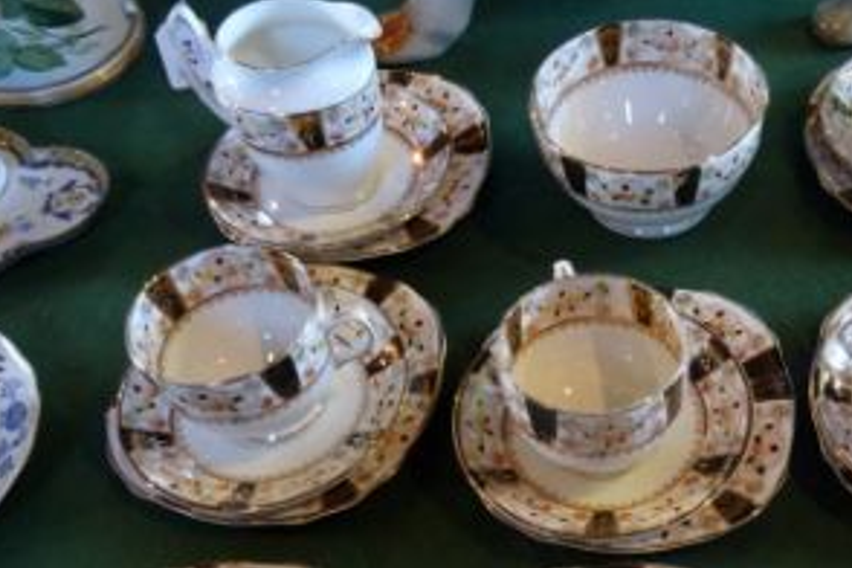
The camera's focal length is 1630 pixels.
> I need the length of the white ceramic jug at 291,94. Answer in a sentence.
My estimate is 12.4 centimetres.
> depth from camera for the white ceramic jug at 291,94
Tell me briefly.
Somewhere near 76.4 centimetres.
